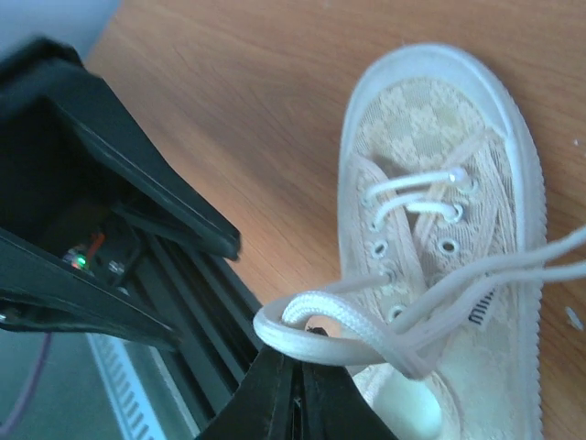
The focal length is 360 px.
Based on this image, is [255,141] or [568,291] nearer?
[568,291]

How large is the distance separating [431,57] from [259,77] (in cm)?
17.8

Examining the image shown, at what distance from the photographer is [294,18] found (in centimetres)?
31.2

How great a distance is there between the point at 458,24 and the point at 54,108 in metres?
0.234

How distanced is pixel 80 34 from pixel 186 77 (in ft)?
1.003

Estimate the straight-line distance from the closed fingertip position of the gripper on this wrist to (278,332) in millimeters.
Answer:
21

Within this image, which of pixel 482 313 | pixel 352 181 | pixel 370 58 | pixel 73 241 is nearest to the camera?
pixel 482 313

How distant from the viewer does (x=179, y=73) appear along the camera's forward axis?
15.25 inches

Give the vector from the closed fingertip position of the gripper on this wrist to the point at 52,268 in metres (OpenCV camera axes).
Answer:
(-0.068, -0.020, 0.004)

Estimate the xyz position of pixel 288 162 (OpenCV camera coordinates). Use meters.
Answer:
(-0.004, -0.043, 0.275)

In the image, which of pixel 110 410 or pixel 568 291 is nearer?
pixel 568 291

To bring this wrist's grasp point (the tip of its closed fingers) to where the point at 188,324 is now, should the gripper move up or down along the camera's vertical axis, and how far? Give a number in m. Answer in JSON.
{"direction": "down", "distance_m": 0.051}

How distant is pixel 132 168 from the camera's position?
118mm

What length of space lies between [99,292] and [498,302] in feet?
0.453

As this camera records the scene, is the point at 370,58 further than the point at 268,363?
Yes

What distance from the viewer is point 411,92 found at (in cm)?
18.1

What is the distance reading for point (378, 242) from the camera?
16.0 centimetres

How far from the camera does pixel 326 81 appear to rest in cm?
27.5

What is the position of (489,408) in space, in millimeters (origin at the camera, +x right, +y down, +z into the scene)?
(69, 66, 124)

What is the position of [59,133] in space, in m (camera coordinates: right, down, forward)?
(-0.083, -0.030, 0.126)

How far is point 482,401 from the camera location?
12.5 centimetres

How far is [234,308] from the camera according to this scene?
0.268 m

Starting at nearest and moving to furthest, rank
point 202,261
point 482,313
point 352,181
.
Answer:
point 482,313 < point 352,181 < point 202,261

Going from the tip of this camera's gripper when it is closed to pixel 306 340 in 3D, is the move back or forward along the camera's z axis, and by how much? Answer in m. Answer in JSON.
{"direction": "back", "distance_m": 0.022}

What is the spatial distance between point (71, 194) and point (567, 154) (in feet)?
0.761

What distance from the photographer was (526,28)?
206 millimetres

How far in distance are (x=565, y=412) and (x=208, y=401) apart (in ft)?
0.703
